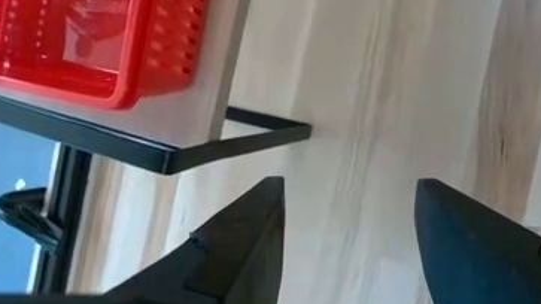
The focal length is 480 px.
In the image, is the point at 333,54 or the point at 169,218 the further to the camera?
the point at 169,218

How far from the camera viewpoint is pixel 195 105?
24.2cm

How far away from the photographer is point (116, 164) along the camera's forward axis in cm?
45.0

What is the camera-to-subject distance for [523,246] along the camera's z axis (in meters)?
0.070

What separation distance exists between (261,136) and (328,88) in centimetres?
9.7

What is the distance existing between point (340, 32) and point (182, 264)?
1.053 ft

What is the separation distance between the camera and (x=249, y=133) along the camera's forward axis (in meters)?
0.395

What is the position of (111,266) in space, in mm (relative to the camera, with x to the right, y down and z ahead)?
(-141, 101, 454)

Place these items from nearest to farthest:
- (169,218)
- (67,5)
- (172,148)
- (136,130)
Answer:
(172,148), (136,130), (67,5), (169,218)

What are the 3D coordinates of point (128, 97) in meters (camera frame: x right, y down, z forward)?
(-0.052, -0.021, 0.184)

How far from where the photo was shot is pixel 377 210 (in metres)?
0.355

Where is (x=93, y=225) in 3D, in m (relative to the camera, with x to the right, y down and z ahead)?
(-0.160, 0.066, 0.461)

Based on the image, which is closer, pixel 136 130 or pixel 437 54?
pixel 136 130

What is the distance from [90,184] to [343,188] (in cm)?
24.1

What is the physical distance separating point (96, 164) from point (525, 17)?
0.379 m

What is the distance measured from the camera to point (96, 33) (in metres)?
0.264

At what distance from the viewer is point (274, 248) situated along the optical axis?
0.090 metres

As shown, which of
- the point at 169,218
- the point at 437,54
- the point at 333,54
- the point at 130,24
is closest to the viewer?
the point at 130,24

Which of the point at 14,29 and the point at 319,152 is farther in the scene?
the point at 319,152

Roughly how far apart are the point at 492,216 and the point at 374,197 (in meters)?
0.278

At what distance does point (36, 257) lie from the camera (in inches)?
18.47

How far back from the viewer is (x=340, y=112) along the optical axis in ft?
1.198

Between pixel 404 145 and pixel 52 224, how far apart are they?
0.317 metres
